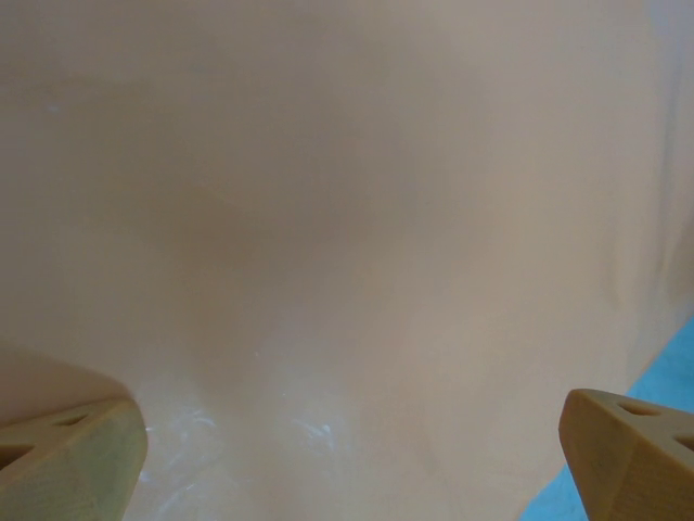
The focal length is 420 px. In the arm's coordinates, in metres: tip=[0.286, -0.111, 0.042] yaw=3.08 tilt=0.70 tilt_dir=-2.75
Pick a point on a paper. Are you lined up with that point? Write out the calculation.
Paper: pixel (325, 217)
Spot straight below the gripper: (284, 368)
Gap right in the image: about 0.013 m
Gap up in the image: about 0.041 m
Image right, in the arm's axes = (cos(yaw), sin(yaw)) = (cos(3.08), sin(3.08)) = (-0.998, 0.062)
Image up, in the arm's axes = (-sin(yaw), cos(yaw)) = (-0.062, -0.998)
Move = gap right * image right + gap up * image up = 0.013 * (-0.998, 0.062) + 0.041 * (-0.062, -0.998) = (-0.016, -0.040) m
Target = tip + move = (0.286, -0.111) + (-0.016, -0.040) = (0.270, -0.151) m
Length of the move = sqrt((-0.016)^2 + (-0.040)^2) = 0.043 m
Lined up (within 0.02 m)? 0.043 >= 0.02, so no
